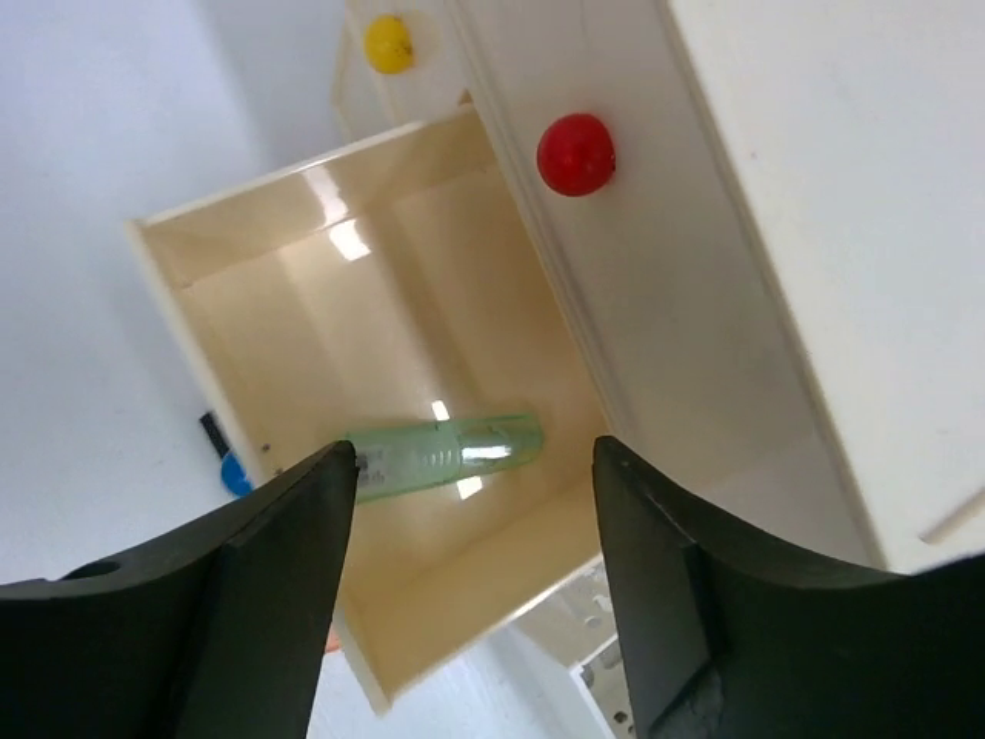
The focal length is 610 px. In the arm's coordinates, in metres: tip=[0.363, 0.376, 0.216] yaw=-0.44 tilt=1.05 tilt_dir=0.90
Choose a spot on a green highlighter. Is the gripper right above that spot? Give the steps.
Green highlighter: at (448, 453)
Going straight down, the gripper lands at: (397, 453)
Offset right in the picture ~ 0.020 m
Offset up in the picture ~ 0.000 m
Picture right, in the arm's axes = (cos(yaw), sin(yaw)) = (cos(-0.44), sin(-0.44)) = (0.905, -0.426)
Picture up, in the arm's axes = (-sin(yaw), cos(yaw)) = (0.426, 0.905)
Move = offset right * picture right + offset up * picture up = 0.020 * (0.905, -0.426) + 0.000 * (0.426, 0.905) = (0.018, -0.009) m
Target = tip + move = (0.363, 0.376) + (0.018, -0.009) = (0.381, 0.367) m
Distance to move = sqrt(0.018**2 + (-0.009)**2) = 0.02012 m
Lined up (within 0.02 m)? 0.02012 >= 0.02, so no
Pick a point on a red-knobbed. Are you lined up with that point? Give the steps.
Red-knobbed: at (577, 154)
Going straight down, the gripper lands at: (397, 453)
Offset right in the picture ~ 0.017 m
Offset up in the picture ~ 0.068 m
Picture right, in the arm's axes = (cos(yaw), sin(yaw)) = (cos(-0.44), sin(-0.44)) = (0.905, -0.426)
Picture up, in the arm's axes = (-sin(yaw), cos(yaw)) = (0.426, 0.905)
Move = offset right * picture right + offset up * picture up = 0.017 * (0.905, -0.426) + 0.068 * (0.426, 0.905) = (0.044, 0.054) m
Target = tip + move = (0.363, 0.376) + (0.044, 0.054) = (0.407, 0.430) m
Distance to move = sqrt(0.044**2 + 0.054**2) = 0.070 m
Lined up (within 0.02 m)? 0.070 >= 0.02, so no
